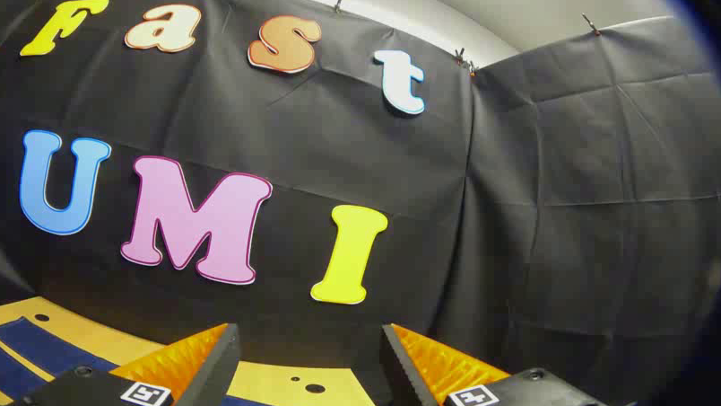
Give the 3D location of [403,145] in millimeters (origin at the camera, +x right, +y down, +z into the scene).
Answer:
(133, -189, 831)

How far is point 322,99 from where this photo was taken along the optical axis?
74.9 cm

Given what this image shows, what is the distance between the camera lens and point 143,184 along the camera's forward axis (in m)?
0.582

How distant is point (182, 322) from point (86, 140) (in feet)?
2.116

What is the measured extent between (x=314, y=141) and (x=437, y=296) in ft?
2.136

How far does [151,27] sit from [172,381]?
101.8cm

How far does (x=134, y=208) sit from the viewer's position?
0.575m

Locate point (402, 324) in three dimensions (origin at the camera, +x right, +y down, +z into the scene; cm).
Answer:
(14.4, 42.5, 81.7)

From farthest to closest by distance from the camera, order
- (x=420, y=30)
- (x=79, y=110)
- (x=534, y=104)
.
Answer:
(x=420, y=30)
(x=534, y=104)
(x=79, y=110)

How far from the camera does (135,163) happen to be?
1.873 feet

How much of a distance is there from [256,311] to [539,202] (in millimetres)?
841

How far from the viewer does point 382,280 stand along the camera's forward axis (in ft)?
2.607

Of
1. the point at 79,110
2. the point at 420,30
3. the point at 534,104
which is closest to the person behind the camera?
the point at 79,110

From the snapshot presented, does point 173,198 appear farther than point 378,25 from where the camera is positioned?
No

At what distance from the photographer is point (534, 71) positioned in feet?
2.354

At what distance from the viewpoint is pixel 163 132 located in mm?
609

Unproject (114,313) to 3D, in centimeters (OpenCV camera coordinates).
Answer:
(-69.8, 38.2, 54.9)

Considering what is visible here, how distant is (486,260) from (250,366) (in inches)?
30.28

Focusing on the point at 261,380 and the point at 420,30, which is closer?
the point at 261,380

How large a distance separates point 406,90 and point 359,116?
204mm

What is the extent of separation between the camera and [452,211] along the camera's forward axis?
2.882 ft

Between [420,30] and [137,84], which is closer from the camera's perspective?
[137,84]

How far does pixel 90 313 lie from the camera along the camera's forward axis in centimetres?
50.8
